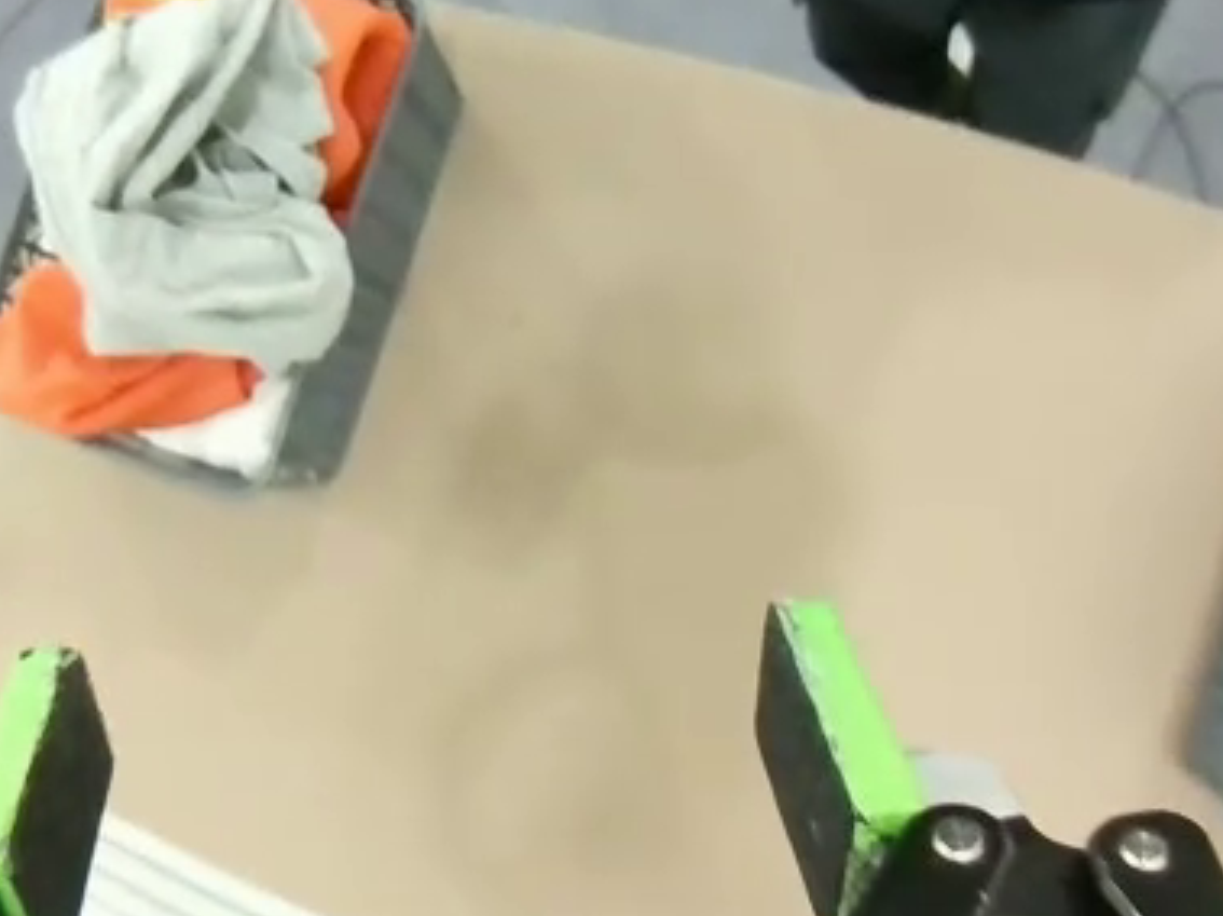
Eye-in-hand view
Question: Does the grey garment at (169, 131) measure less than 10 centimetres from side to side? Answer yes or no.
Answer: no

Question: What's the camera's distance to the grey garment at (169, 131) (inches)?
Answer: The estimated depth of the grey garment at (169, 131) from the camera is 20.8 inches.

